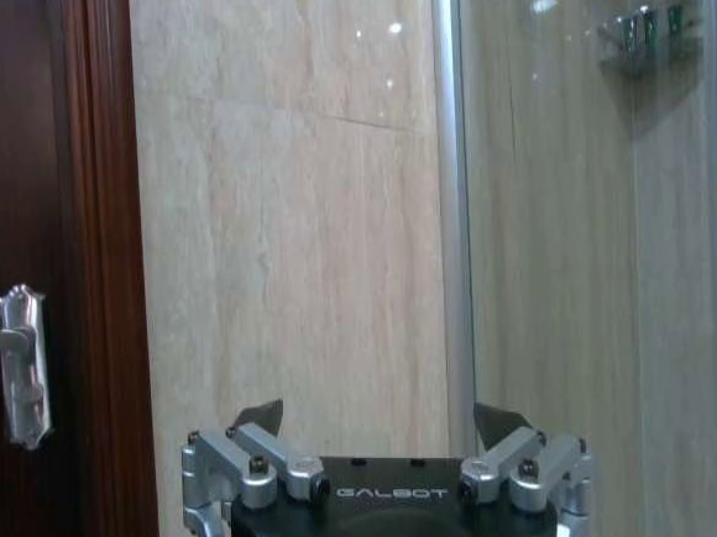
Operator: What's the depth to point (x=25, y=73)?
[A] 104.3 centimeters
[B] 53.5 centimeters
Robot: [B] 53.5 centimeters
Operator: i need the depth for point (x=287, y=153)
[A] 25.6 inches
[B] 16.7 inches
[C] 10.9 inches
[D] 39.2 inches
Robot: [A] 25.6 inches
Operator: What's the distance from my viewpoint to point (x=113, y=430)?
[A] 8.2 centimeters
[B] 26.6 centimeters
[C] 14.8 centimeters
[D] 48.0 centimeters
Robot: [D] 48.0 centimeters
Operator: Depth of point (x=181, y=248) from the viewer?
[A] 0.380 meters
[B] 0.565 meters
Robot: [B] 0.565 meters
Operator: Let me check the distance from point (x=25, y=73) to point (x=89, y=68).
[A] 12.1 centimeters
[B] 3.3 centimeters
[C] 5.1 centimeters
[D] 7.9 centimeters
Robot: [A] 12.1 centimeters
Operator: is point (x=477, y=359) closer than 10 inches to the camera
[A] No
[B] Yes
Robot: [A] No
